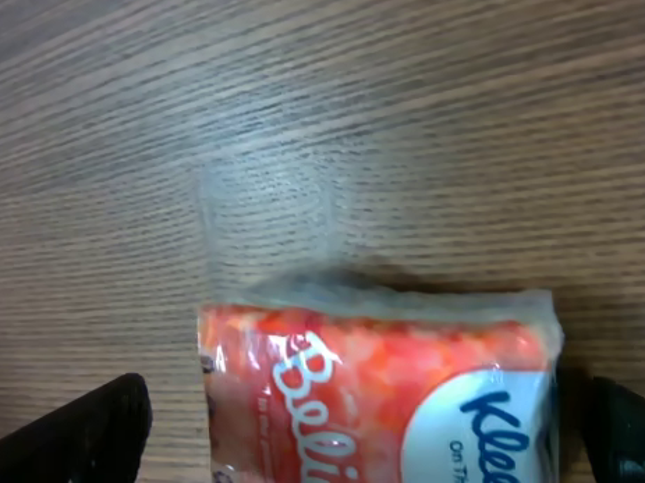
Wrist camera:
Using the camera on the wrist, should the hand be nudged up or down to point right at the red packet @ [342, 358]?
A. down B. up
B
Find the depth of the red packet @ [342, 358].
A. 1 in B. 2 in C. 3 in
C
